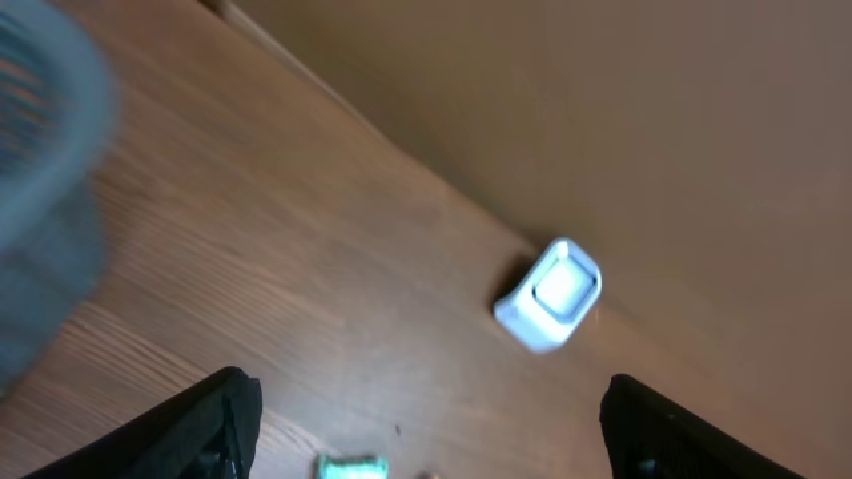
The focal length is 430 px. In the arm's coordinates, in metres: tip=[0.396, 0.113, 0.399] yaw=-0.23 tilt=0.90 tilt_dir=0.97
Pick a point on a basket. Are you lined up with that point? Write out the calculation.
Basket: at (57, 93)
Going straight down, the gripper lands at: (257, 400)
Offset right in the image ≈ -0.137 m
Offset up in the image ≈ 0.139 m
Image right, in the arm's axes = (cos(yaw), sin(yaw)) = (cos(-0.23), sin(-0.23)) = (0.974, -0.228)
Image up, in the arm's axes = (-sin(yaw), cos(yaw)) = (0.228, 0.974)
Move = offset right × image right + offset up × image up = -0.137 × (0.974, -0.228) + 0.139 × (0.228, 0.974) = (-0.102, 0.167) m
Goal = tip + move = (0.396, 0.113) + (-0.102, 0.167) = (0.294, 0.280) m
Length of the move = √((-0.102)² + 0.167²) = 0.196 m
Lined up (within 0.02 m)? 0.196 ≥ 0.02, so no
